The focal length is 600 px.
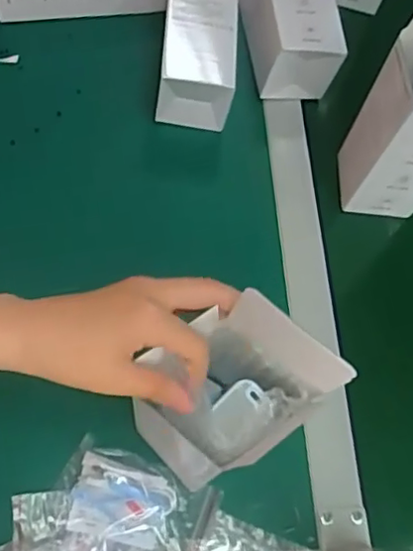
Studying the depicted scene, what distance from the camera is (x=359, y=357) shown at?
2.444ft

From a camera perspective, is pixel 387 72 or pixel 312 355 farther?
pixel 387 72

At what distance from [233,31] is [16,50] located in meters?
0.240

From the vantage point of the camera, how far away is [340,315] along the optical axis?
0.748 meters

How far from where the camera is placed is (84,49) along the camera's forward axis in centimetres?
65.9

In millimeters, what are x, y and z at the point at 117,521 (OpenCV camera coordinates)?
(-70, 193, 464)

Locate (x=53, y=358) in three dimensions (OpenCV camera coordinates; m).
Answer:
(-0.083, 0.045, 0.319)

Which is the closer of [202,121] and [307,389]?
[307,389]

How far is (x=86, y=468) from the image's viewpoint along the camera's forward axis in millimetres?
477

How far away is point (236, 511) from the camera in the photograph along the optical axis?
1.619 feet

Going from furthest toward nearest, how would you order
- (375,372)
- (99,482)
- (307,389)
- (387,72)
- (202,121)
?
(375,372)
(202,121)
(387,72)
(99,482)
(307,389)

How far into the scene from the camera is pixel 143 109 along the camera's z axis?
0.631 metres

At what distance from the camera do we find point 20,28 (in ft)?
2.149

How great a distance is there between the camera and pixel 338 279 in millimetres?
740

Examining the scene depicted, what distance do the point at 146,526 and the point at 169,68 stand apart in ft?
1.330

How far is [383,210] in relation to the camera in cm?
61.8

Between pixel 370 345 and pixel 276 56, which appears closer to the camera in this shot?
pixel 276 56

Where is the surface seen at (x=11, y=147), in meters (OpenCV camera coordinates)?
(-0.201, -0.131, 0.604)

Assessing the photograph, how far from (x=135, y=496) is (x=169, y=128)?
368mm

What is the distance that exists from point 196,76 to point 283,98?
5.14 inches

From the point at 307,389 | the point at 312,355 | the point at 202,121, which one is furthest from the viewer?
the point at 202,121

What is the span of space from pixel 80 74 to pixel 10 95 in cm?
7.8

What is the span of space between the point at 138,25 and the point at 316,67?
210mm
